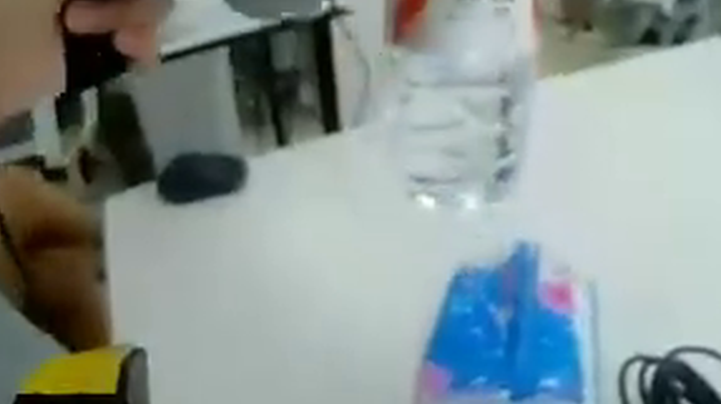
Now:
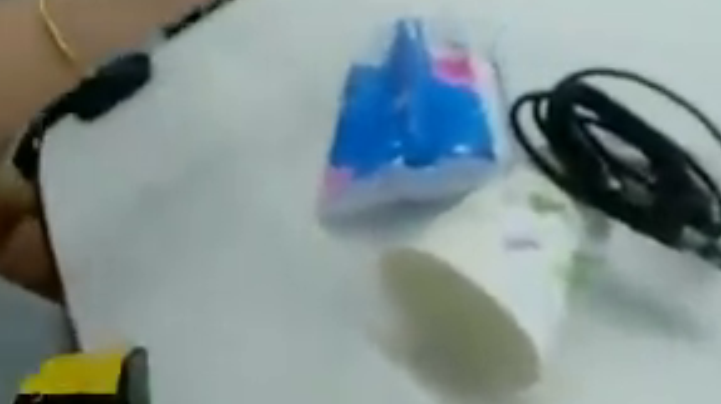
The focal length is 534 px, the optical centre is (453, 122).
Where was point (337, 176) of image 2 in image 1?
[435, 375]
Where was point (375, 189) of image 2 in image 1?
[473, 403]
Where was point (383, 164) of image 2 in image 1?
[480, 377]
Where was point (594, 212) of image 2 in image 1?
out of view
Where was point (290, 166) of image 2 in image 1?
[382, 346]
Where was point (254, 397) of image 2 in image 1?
out of view
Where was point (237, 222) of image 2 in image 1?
[321, 385]
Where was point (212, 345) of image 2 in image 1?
out of view
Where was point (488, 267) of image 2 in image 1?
out of view
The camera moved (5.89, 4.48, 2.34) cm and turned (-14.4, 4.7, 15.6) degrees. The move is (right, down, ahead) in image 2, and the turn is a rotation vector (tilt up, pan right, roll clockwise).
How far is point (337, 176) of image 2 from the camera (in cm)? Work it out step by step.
Match in image 1: (435, 375)
Lens distortion: too large to triangulate
Depth by eye: about 28.4 cm
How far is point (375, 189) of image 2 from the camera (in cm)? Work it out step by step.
Match in image 1: (473, 403)
Lens distortion: too large to triangulate
Depth by eye: about 26.7 cm
